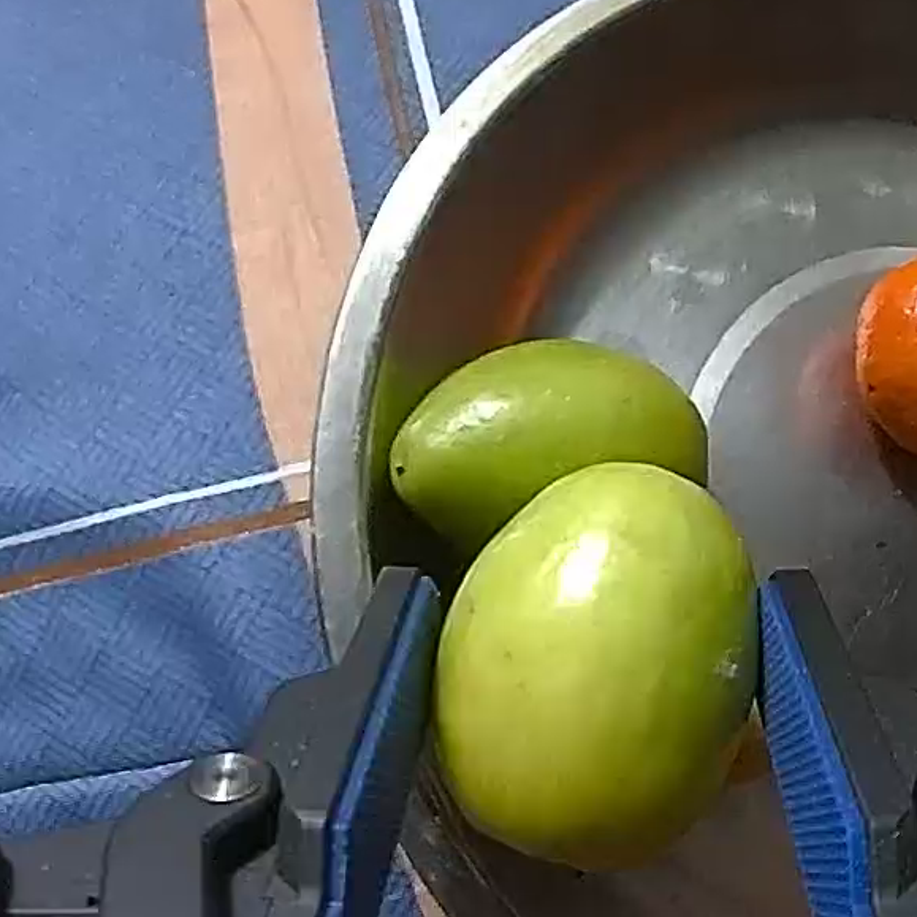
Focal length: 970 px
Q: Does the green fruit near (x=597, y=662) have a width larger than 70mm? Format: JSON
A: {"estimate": false}
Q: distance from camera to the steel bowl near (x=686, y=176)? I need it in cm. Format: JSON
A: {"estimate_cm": 19.6}
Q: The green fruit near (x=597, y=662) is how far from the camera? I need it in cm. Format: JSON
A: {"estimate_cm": 9.9}
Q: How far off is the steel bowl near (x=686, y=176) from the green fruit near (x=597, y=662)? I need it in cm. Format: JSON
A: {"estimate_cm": 12.0}
